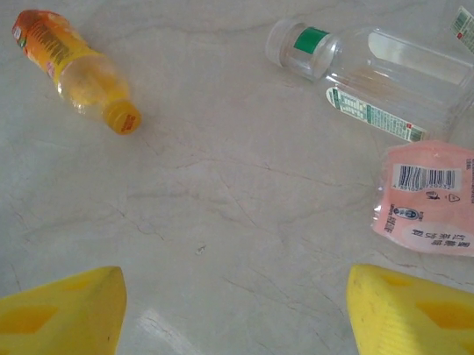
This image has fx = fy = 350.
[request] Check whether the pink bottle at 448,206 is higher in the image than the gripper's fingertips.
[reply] yes
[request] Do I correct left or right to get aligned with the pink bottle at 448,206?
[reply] right
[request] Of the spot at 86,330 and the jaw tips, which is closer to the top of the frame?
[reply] the jaw tips
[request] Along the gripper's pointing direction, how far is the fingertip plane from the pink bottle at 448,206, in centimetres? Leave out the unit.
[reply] 9.1
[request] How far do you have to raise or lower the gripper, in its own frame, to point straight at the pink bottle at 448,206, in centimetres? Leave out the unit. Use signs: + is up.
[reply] -3.8
